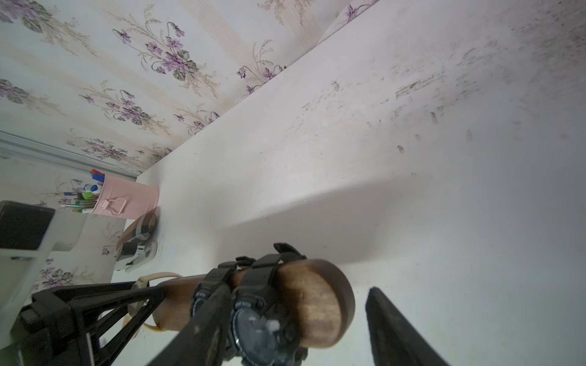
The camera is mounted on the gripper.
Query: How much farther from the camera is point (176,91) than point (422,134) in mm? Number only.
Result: 250
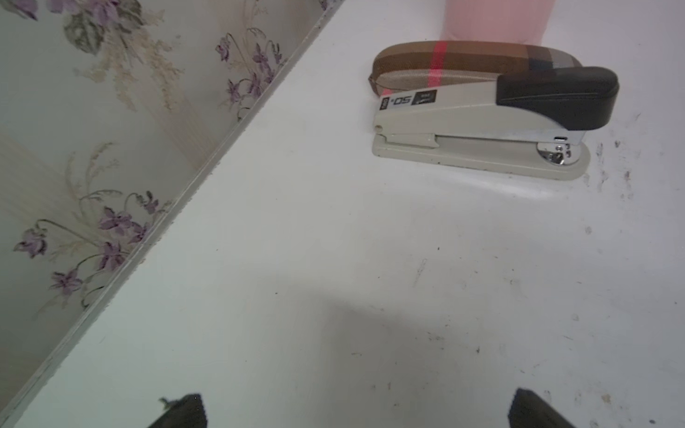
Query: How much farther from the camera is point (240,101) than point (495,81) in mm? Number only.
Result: 172
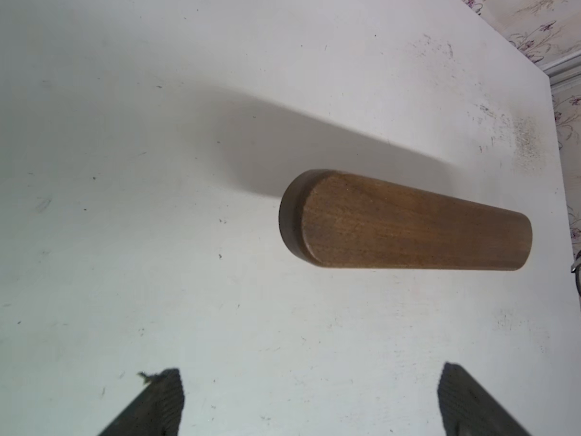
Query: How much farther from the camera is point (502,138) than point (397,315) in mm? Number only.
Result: 157
